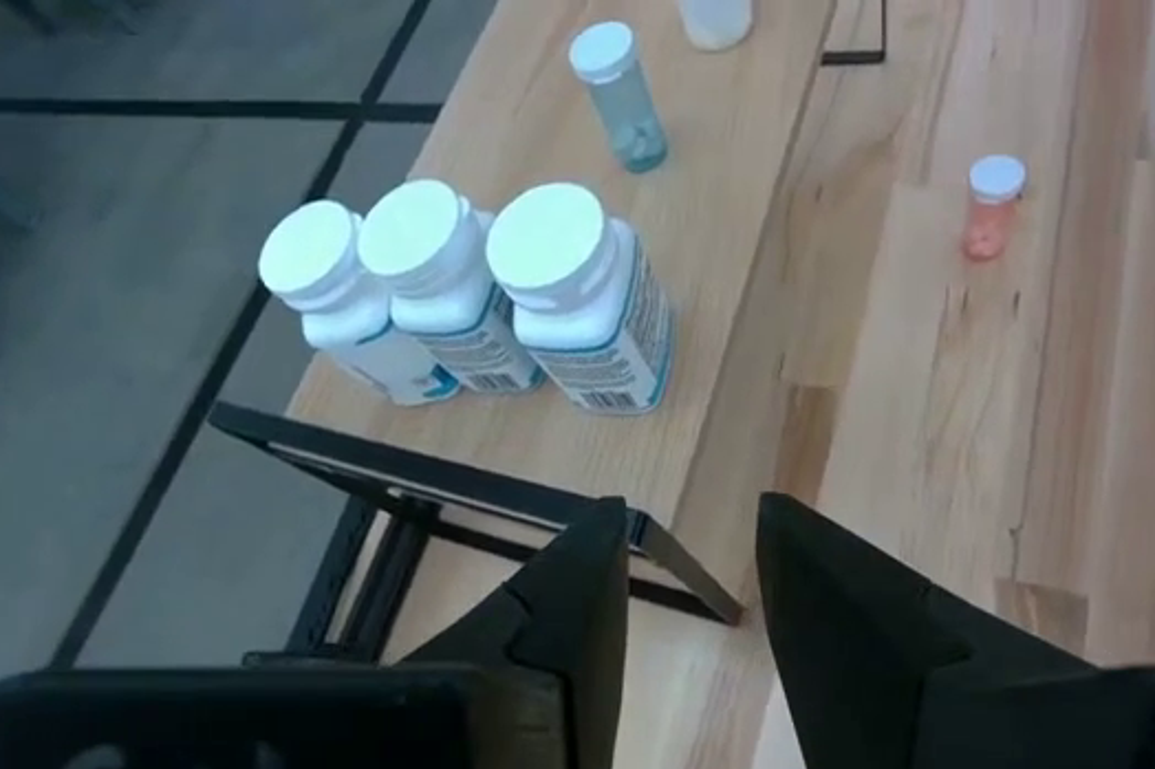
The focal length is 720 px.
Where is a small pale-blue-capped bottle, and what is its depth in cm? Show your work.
Position in the image: (605, 62)
Edge pixels: (597, 109), (646, 85)
Apparent span = sqrt((646 - 597)**2 + (109 - 85)**2) = 55 px
Physical span ~ 2.2 cm
Depth = focal length * physical span / apparent span = 720 * 2.2 / 55 = 28.8 cm
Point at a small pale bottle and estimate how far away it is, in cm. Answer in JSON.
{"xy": [997, 175], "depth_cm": 36.9}
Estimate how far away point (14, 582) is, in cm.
158.2
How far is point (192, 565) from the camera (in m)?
1.463
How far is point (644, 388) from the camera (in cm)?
26.2
